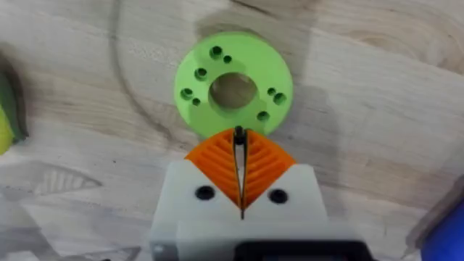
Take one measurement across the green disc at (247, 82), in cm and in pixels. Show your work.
Actual span ≈ 8.6 cm
Edges: (175, 86), (292, 81)
Apparent span = √((292 - 175)² + (86 - 81)²) = 117 px
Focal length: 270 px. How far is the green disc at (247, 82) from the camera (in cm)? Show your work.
Distance = focal length · actual span / apparent span = 270 · 8.6 / 117 = 19.8 cm
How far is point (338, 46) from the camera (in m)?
0.20
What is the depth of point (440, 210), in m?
0.29
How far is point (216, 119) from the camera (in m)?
0.21
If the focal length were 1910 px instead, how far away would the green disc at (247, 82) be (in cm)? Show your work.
Distance = focal length · actual span / apparent span = 1910 · 8.6 / 117 = 140.4 cm
